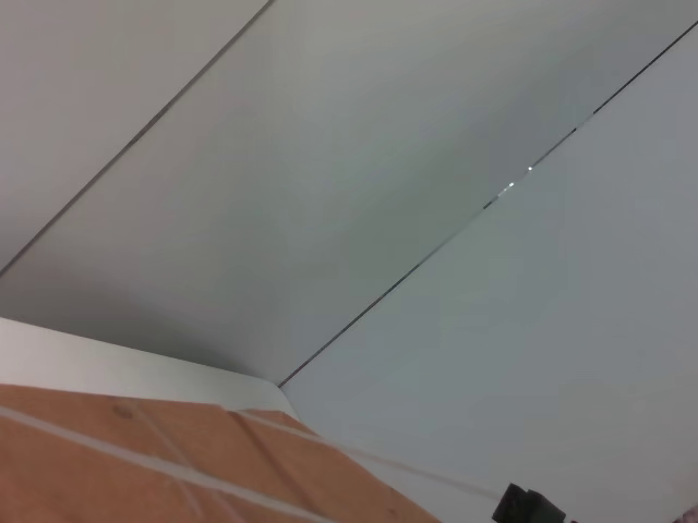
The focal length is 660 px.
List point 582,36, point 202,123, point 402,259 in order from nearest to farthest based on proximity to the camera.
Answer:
point 202,123 < point 582,36 < point 402,259

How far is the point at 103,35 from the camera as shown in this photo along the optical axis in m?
0.535

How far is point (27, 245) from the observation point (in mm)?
622

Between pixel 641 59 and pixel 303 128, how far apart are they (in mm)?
407

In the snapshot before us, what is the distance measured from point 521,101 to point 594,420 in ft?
1.149

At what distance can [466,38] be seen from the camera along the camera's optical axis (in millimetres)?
664

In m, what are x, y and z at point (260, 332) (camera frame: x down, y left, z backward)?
(0.083, 0.098, -0.798)

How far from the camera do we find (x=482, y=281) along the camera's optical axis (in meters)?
0.778

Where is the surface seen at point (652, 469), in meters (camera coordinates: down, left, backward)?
(0.204, -0.308, -0.666)

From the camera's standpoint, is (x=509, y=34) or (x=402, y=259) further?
(x=402, y=259)

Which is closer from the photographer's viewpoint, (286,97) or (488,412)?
(286,97)

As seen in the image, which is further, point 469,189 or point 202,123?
point 469,189

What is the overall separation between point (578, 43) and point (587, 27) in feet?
0.055

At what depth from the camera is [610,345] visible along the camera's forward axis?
27.80 inches

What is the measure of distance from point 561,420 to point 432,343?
163 mm

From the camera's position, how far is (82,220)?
0.626m

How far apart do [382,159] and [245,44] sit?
197mm

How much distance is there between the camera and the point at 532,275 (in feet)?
2.478

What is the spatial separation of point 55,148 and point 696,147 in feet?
2.092

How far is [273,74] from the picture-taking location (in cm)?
61.1

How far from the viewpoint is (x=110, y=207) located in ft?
2.062

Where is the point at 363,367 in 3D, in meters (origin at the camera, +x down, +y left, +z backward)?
(0.128, -0.027, -0.818)

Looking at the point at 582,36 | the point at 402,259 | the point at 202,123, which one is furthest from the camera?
the point at 402,259
